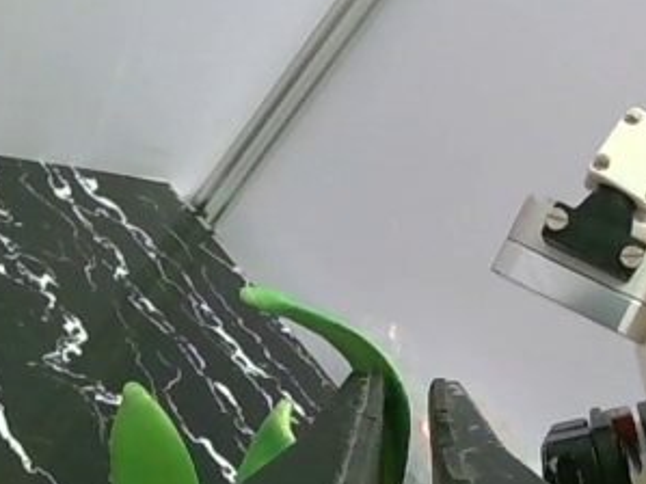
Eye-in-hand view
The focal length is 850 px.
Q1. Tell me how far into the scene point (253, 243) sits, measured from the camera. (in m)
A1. 0.939 m.

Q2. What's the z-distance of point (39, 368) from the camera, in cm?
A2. Its depth is about 56.9 cm.

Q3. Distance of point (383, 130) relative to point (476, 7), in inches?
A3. About 5.9 in.

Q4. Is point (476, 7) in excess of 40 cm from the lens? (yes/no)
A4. Yes.

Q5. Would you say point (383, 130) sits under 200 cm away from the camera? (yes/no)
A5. Yes.

